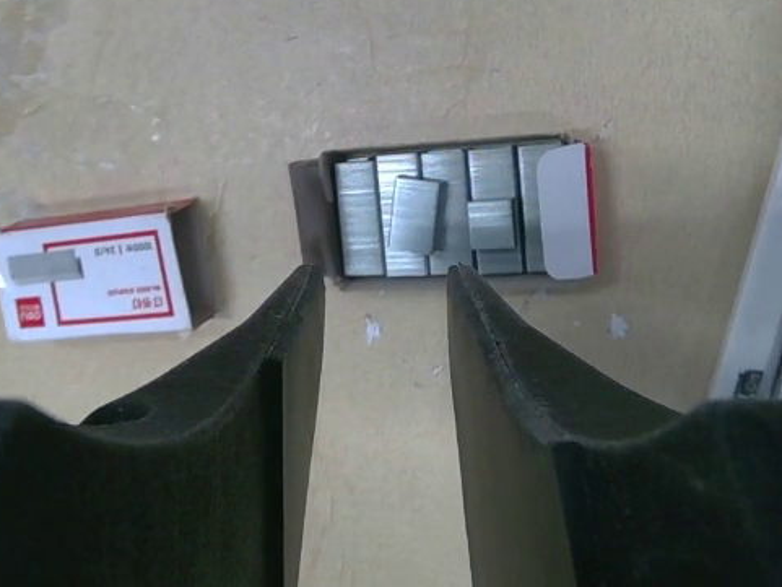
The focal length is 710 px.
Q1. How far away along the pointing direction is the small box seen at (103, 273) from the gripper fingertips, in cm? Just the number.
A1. 3.8

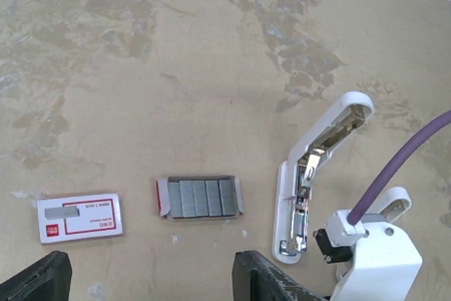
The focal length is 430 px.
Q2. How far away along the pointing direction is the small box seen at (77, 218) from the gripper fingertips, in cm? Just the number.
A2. 14.5

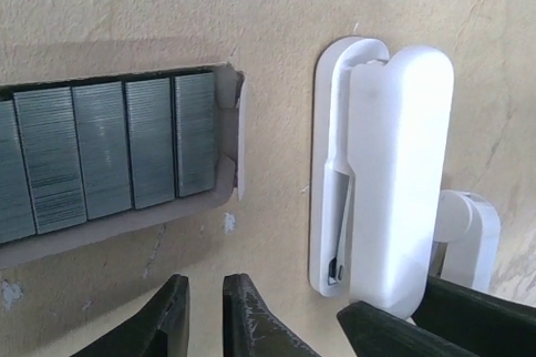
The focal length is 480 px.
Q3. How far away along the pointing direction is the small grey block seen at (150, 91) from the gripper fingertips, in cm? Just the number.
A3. 2.1

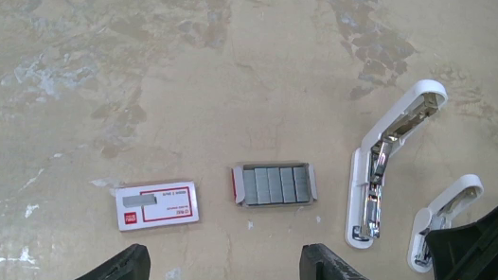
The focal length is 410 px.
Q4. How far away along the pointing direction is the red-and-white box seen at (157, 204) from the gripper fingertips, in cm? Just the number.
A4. 14.4

